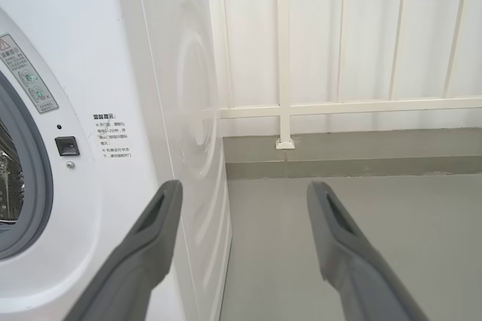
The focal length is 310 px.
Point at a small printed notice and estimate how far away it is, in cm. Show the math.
Position in the image: (113, 133)
Opposite edges: (109, 113), (118, 158)
Size in the image = √((118 - 109)² + (158 - 113)²) = 46 px
Physical size ≈ 4.6 cm
Depth = focal length · physical size / size in the image = 310 · 4.6 / 46 = 31.0 cm
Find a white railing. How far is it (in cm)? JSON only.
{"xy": [248, 112], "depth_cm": 109.9}
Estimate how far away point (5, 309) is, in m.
0.433
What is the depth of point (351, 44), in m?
1.103
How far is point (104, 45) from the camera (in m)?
0.275
